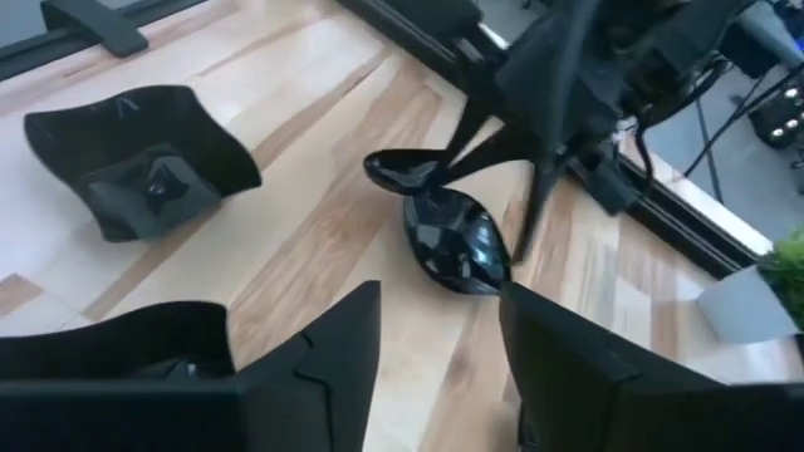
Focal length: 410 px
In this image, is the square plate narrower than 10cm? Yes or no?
Yes.

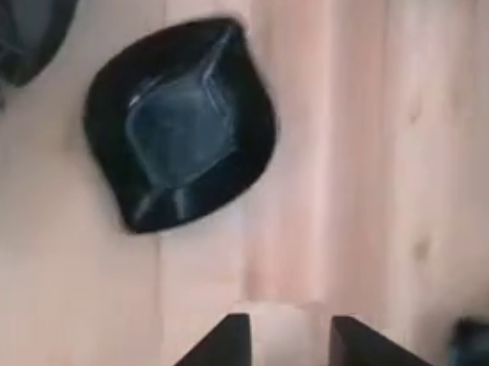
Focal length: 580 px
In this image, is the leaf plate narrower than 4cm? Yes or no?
No.

